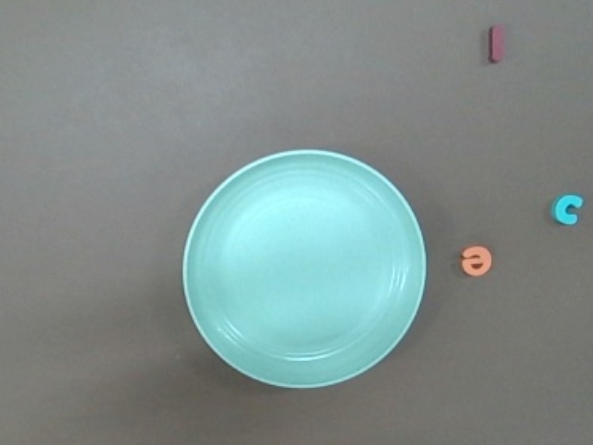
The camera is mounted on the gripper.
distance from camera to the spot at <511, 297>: 21.8 inches
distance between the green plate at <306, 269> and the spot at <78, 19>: 10.7 inches
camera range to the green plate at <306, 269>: 20.6 inches
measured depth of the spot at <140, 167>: 19.8 inches
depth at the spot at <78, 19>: 19.1 inches
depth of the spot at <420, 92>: 20.7 inches
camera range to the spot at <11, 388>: 19.9 inches
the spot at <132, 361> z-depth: 20.4 inches
